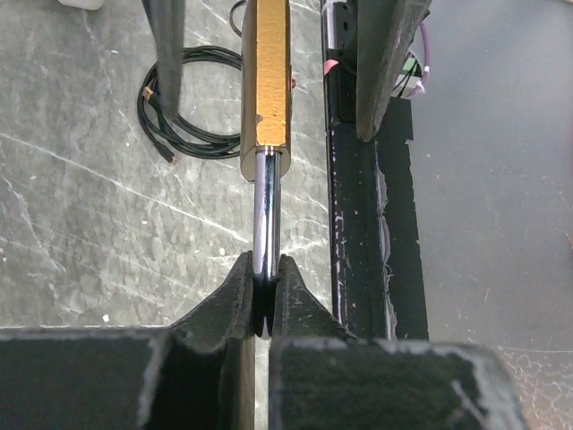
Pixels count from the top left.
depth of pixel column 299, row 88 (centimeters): 54.0
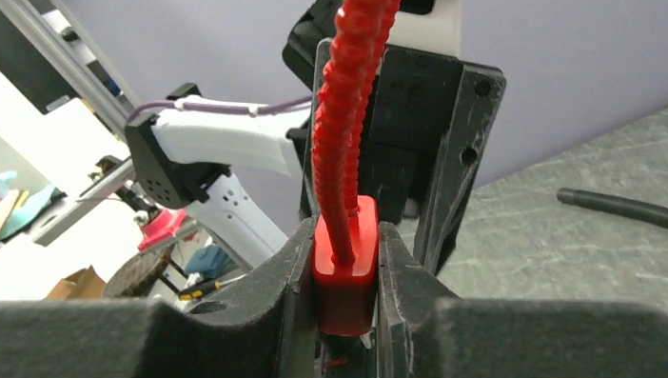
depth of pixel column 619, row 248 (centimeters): 52.7
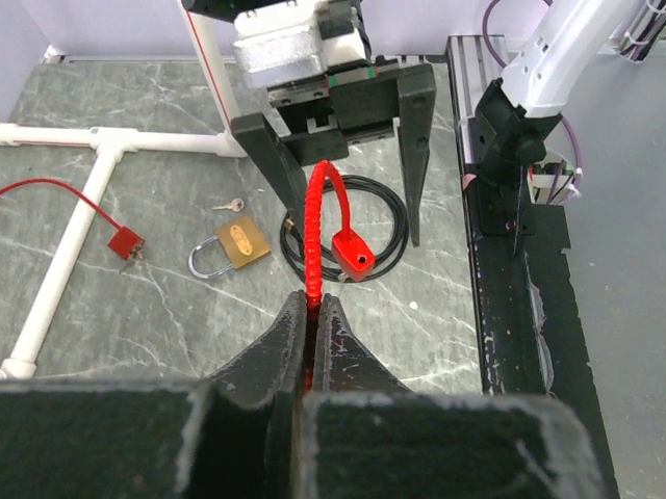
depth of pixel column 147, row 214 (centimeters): 62.2
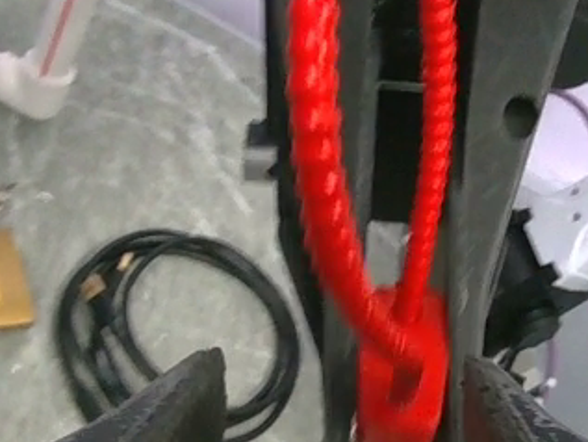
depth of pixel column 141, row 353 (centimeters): 51.3
